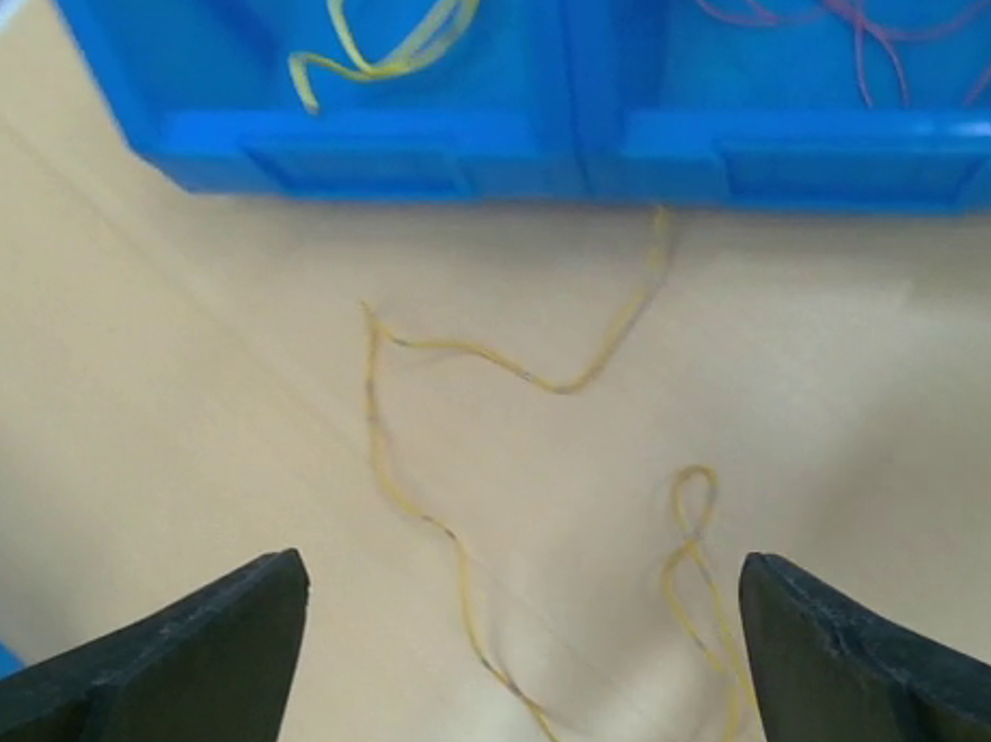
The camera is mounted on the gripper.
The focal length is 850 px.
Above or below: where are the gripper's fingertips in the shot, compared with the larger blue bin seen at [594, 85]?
below
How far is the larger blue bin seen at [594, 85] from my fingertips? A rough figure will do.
6 inches
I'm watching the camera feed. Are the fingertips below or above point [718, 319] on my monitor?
below
